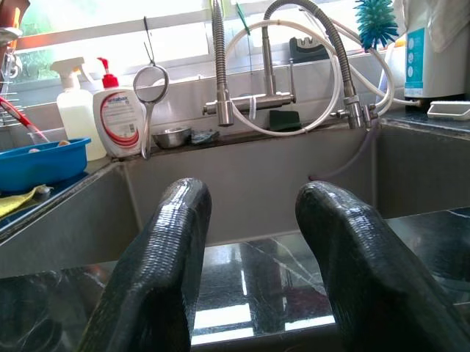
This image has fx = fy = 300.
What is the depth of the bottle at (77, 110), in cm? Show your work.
Real size ≈ 6.8 cm
Edge pixels: (59, 114), (92, 107)
Size in the image = √((92 − 59)² + (114 − 107)²) = 34 px
Depth = focal length × real size ÷ size in the image = 300 × 6.8 ÷ 34 = 60.0 cm
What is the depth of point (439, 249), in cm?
14.0
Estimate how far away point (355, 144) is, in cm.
59.1
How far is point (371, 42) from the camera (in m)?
0.465
